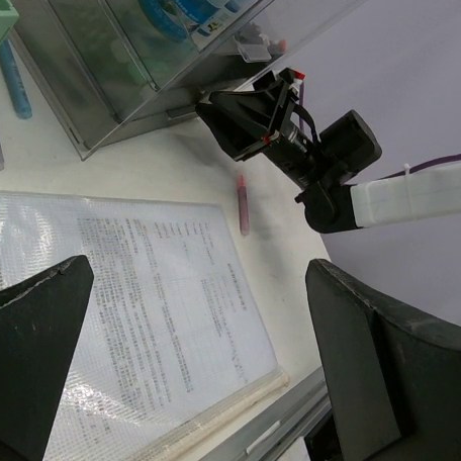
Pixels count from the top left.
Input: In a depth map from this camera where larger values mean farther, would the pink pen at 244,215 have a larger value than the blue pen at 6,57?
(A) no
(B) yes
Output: (B)
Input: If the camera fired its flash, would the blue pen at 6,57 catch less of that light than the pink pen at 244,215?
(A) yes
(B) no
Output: (B)
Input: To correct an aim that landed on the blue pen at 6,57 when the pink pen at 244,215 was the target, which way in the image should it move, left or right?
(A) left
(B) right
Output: (B)
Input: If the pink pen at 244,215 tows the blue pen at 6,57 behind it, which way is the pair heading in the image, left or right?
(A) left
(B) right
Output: (B)
